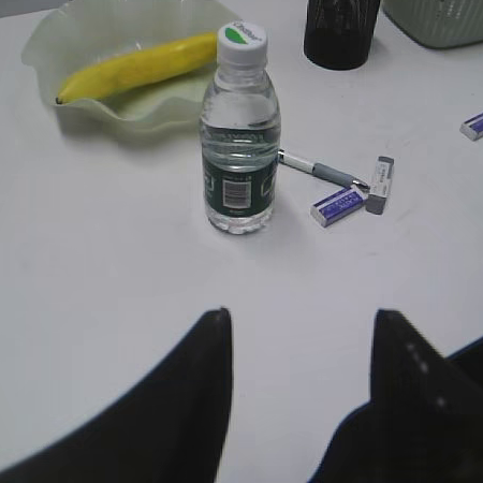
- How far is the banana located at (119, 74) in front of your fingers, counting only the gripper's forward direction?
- 412 millimeters
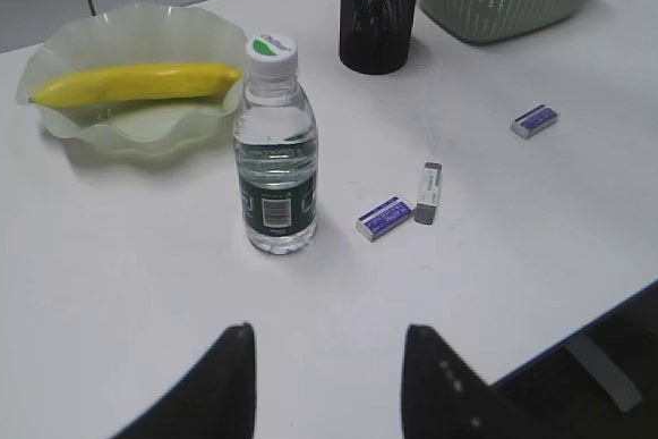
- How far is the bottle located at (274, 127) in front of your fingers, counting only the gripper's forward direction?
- 250 millimeters
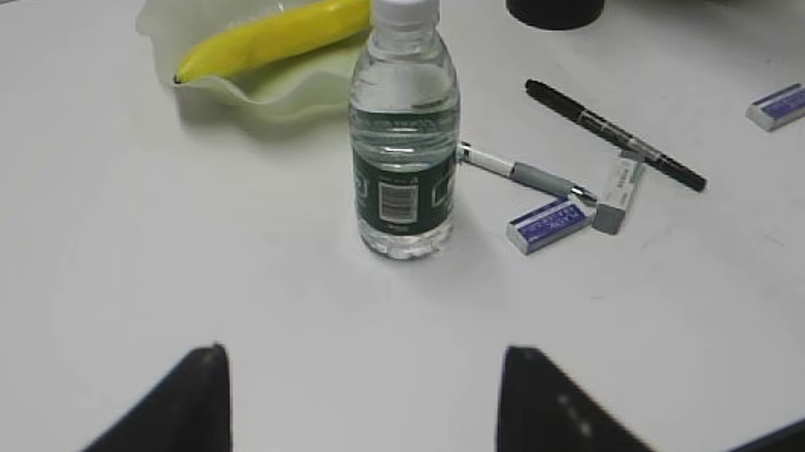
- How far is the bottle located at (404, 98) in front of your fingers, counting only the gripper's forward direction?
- 257 millimeters
